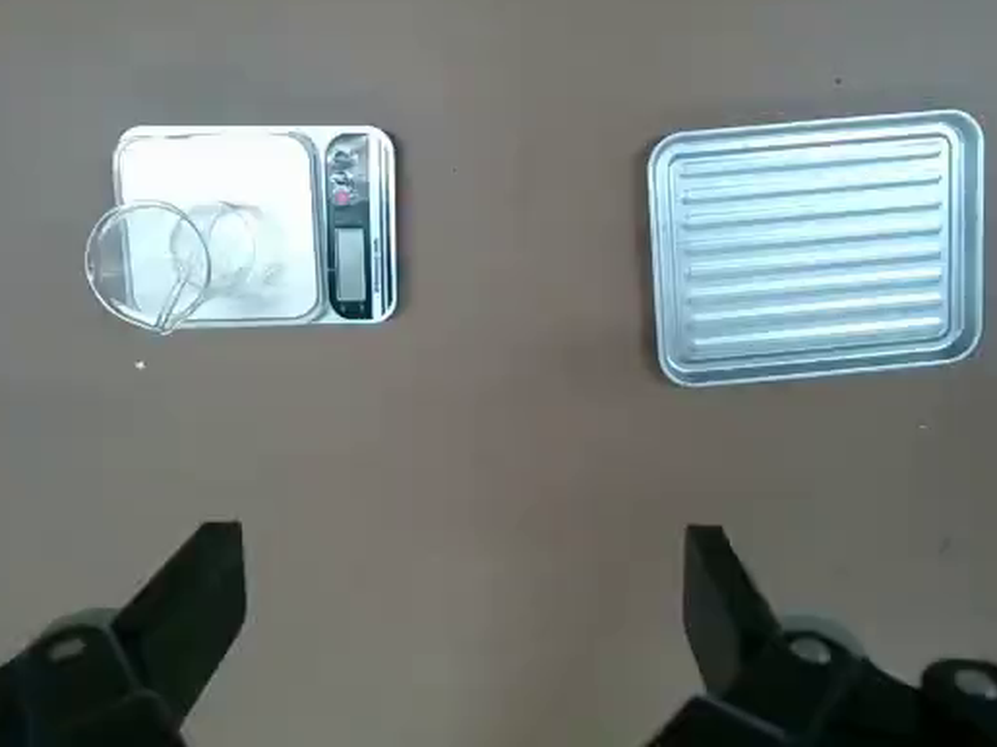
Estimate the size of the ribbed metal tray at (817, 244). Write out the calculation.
True size: about 25.9 cm
Opposite edges: (653, 261), (983, 235)
Size in pixels = sqrt((983 - 653)^2 + (261 - 235)^2) = 331 px
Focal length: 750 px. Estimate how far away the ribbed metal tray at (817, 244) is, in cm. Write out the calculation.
Depth = focal length * true size / size in pixels = 750 * 25.9 / 331 = 58.7 cm
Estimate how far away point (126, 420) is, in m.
0.60
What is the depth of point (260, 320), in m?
0.58
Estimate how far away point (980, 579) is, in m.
0.63
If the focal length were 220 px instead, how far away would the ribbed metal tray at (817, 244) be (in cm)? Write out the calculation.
Depth = focal length * true size / size in pixels = 220 * 25.9 / 331 = 17.2 cm
